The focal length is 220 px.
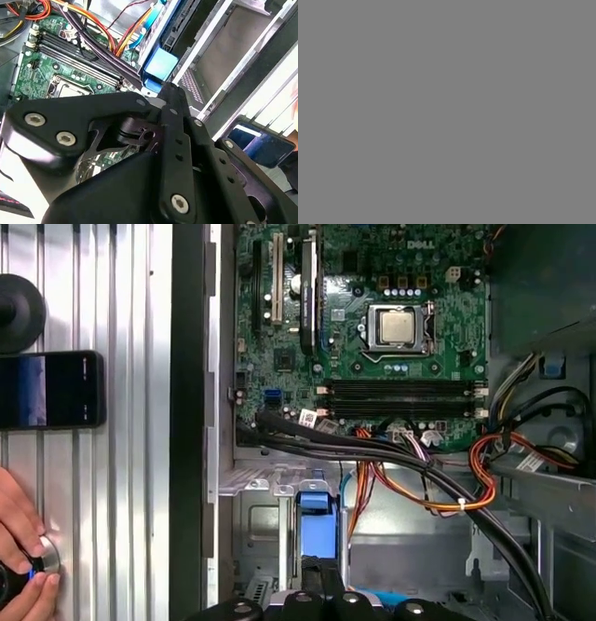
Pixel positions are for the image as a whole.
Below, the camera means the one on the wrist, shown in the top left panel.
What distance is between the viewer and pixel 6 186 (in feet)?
0.255

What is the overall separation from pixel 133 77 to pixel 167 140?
0.683ft

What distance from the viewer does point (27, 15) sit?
0.289 meters

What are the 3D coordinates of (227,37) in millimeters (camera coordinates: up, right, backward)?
(101, 106, -293)

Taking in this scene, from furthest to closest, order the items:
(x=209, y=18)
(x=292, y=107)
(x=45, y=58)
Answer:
1. (x=292, y=107)
2. (x=45, y=58)
3. (x=209, y=18)

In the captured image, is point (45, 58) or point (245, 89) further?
point (45, 58)

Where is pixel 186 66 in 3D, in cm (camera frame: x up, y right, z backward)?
(4.4, 3.6, -20.9)

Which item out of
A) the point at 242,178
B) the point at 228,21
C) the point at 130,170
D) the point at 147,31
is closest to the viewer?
the point at 130,170

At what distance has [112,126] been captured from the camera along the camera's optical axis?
107 mm

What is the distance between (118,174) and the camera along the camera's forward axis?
0.075 m

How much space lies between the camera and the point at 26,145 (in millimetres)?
67

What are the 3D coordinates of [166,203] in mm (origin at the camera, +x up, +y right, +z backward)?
(-26, 5, -62)

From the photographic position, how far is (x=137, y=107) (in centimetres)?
10.9

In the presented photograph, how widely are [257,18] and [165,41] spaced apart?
114mm

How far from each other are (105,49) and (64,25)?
0.092m

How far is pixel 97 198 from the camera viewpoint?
0.208 ft

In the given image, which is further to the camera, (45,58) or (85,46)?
(45,58)

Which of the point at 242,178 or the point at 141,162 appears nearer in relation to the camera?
the point at 141,162

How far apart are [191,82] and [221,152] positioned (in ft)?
0.699

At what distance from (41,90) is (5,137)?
13.39 inches

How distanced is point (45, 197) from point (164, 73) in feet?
0.540

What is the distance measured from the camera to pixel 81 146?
0.072 m

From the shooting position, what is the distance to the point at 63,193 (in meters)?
0.062
